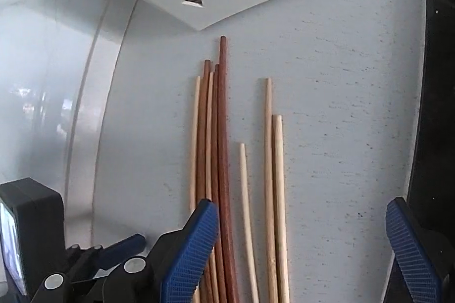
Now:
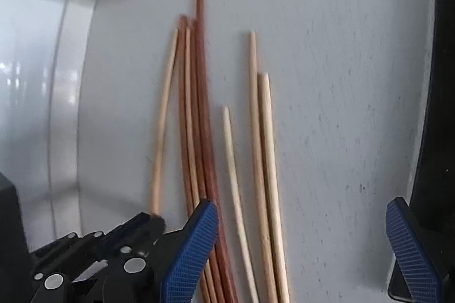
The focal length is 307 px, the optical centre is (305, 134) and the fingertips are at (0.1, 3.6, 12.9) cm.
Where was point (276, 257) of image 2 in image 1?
[280, 278]
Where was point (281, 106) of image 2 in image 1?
[292, 144]
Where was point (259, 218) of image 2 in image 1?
[267, 243]
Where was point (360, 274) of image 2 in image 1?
[357, 295]
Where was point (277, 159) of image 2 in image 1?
[286, 189]
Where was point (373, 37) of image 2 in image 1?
[372, 86]
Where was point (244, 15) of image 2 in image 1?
[262, 63]
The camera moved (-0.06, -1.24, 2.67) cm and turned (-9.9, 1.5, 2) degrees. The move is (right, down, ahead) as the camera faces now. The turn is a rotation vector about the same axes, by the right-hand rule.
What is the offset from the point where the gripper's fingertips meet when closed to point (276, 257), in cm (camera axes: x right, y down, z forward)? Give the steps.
In image 1: (280, 278)
Lens distortion: too large to triangulate
Depth by eye ≈ 19.0 cm
Right of the camera ≈ -2.0 cm
Down from the camera ≈ 8.1 cm
From the fingertips = (right, down, depth) - fingertips = (-2.0, 8.1, 19.0) - (0.1, 3.6, 12.9) = (-2.1, 4.5, 6.1) cm
Would the fingertips close on that exact spot? no
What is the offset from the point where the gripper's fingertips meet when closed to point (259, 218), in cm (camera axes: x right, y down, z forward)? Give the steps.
In image 1: (267, 243)
Lens distortion: too large to triangulate
Depth by eye ≈ 19.3 cm
Right of the camera ≈ -3.0 cm
Down from the camera ≈ 5.5 cm
From the fingertips = (right, down, depth) - fingertips = (-3.0, 5.5, 19.3) - (0.1, 3.6, 12.9) = (-3.1, 1.9, 6.4) cm
Would the fingertips close on that exact spot? no
